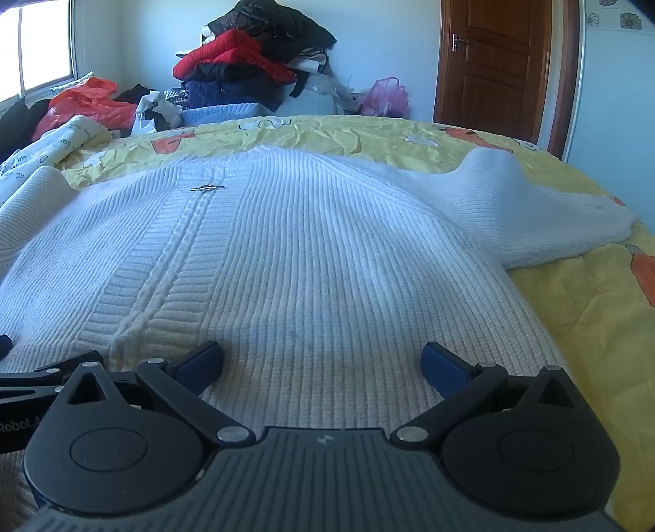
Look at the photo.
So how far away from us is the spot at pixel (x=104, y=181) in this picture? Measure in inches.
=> 13 in
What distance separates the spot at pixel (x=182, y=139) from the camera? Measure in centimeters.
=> 46 cm
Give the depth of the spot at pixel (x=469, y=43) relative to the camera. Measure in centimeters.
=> 151 cm
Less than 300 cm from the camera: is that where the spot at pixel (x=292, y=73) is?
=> yep
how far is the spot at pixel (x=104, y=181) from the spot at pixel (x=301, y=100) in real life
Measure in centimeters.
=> 149 cm
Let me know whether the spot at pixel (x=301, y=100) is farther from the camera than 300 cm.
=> nope
